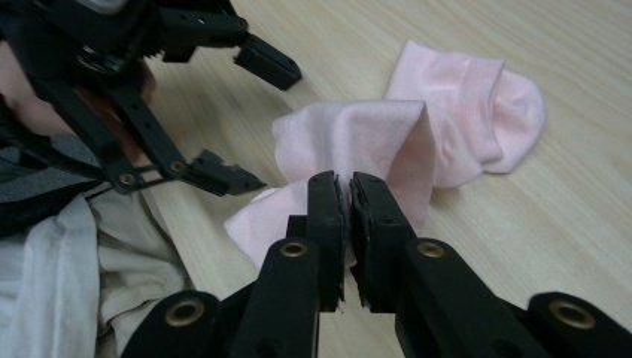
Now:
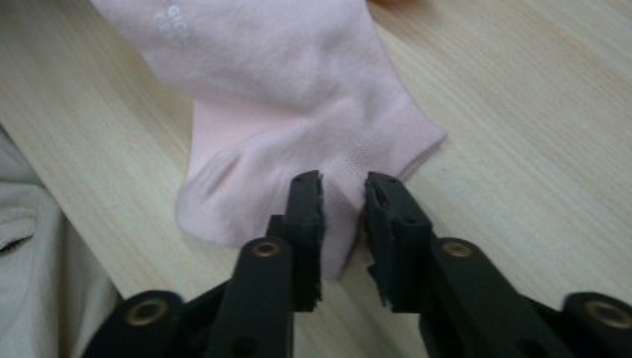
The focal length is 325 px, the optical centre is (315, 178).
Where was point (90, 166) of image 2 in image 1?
[219, 267]
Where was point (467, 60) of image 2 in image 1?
[481, 230]
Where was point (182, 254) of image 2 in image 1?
hidden
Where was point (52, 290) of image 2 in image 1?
hidden
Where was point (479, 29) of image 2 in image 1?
[492, 208]
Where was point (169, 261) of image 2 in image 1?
hidden
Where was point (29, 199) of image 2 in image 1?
[162, 271]
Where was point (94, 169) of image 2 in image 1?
[221, 270]
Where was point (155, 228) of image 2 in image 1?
hidden
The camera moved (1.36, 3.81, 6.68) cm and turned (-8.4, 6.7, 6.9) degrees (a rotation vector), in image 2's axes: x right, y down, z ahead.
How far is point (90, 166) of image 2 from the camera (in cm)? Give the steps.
Match in image 1: (219, 267)
Lens distortion: small
With the camera's turn undone = (219, 267) rotated by (8.4, -6.7, -6.9) degrees = (189, 233)
Shift in x = 189 - 90 = 99 px
Pixels from centre = 189 - 315 = -126 px
Depth = (focal length * move right - pixels from centre * move ahead) / shift = (325 * 1.36 - (-126) * 6.68) / 99 = (442 - (-841.68)) / 99 = 1283.68 / 99 = 13.0 cm
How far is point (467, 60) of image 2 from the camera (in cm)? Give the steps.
Match in image 1: (481, 230)
Lens distortion: small
With the camera's turn undone = (481, 230) rotated by (8.4, -6.7, -6.9) degrees = (436, 164)
Shift in y = 164 - 60 = 104 px
Pixels from centre = 164 - 178 = -14 px
Depth = (focal length * move down - pixels from centre * move ahead) / shift = (325 * 3.81 - (-14) * 6.68) / 104 = (1238.25 - (-93.52)) / 104 = 1331.77 / 104 = 12.8 cm
